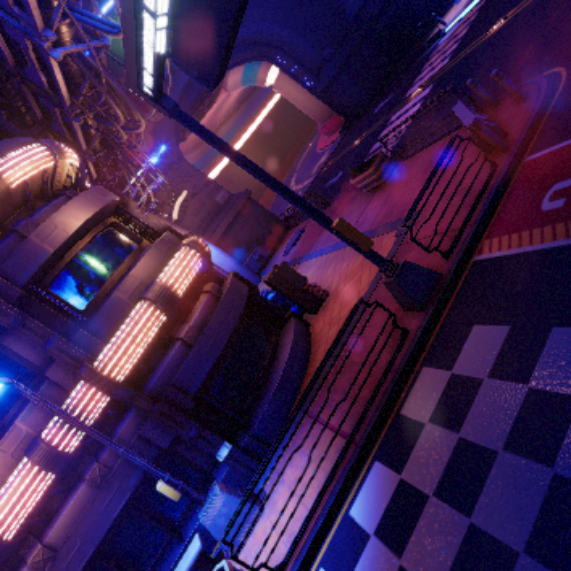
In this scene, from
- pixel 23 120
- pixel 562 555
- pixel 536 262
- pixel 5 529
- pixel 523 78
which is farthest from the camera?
pixel 23 120

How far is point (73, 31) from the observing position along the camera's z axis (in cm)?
1436

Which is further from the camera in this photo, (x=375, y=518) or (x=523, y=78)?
(x=523, y=78)

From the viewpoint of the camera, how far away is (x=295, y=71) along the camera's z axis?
41.5 meters

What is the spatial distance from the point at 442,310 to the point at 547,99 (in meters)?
5.69

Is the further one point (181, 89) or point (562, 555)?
point (181, 89)

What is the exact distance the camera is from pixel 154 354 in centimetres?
1311

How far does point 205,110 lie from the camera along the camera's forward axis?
43817 millimetres

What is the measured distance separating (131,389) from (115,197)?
588cm

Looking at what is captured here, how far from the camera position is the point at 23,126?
2466 centimetres

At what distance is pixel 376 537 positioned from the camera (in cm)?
809

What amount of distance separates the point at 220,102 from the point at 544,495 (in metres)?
57.8

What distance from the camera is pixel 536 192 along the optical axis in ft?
31.2

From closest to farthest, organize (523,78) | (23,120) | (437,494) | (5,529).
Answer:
(437,494) → (5,529) → (523,78) → (23,120)

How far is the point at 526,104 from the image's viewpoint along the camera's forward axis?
1178cm

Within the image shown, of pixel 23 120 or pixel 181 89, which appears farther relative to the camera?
pixel 181 89

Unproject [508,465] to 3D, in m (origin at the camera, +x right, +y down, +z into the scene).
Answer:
(2.74, 2.14, 6.54)

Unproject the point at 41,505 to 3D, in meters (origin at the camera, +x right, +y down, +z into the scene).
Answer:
(-5.17, 4.56, 11.91)

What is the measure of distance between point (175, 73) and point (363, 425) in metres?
31.8

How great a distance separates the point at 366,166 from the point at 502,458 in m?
14.6

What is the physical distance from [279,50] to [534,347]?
3829 centimetres

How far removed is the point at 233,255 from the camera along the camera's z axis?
114ft

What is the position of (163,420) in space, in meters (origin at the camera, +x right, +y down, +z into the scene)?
(-2.77, 2.98, 12.46)
